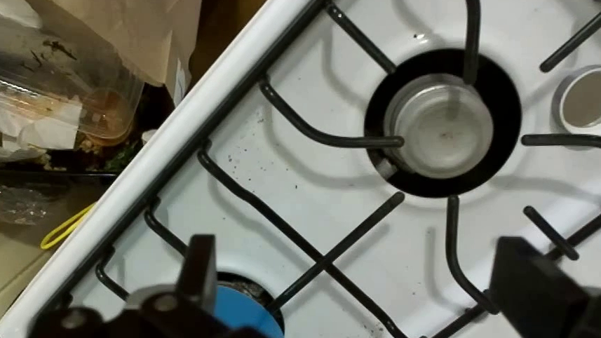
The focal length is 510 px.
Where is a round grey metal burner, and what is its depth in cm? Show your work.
Pixel: (436, 113)
Endpoints: (409, 82), (464, 172)
Span in the image = √((464 - 409)² + (172 - 82)²) = 105 px
True span ≈ 6.9 cm
Distance = focal length × true span / span in the image = 510 × 6.9 / 105 = 33.5 cm
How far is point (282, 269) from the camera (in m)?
0.397
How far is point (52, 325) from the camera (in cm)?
10.5
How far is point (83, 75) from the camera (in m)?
0.546
